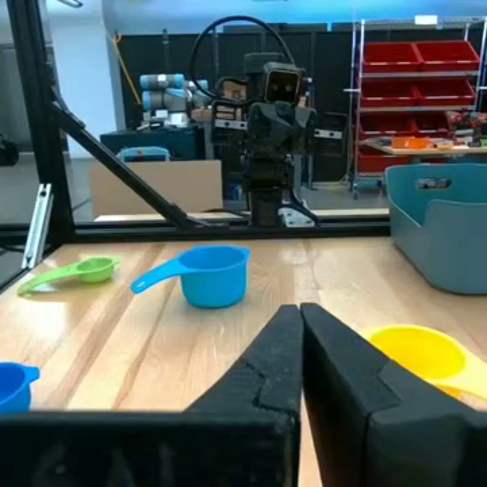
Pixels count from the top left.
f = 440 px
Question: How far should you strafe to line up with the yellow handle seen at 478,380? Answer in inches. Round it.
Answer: 6 inches to the right

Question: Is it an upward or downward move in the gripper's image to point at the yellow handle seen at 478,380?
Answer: Down

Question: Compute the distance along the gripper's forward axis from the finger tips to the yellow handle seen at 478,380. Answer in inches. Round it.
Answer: About 6 inches

